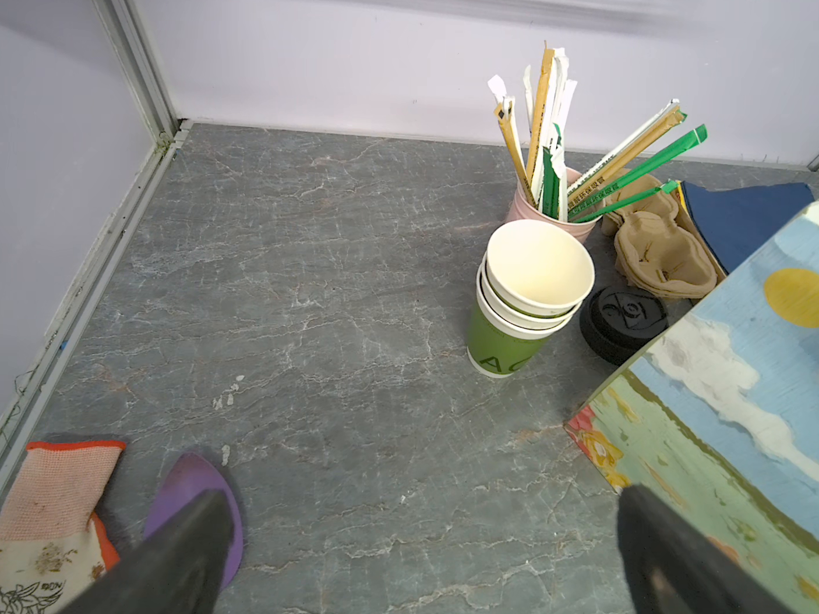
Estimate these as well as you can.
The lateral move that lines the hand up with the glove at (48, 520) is 27 centimetres left.
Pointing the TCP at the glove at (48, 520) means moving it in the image down.
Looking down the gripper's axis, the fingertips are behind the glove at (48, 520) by 13 centimetres.
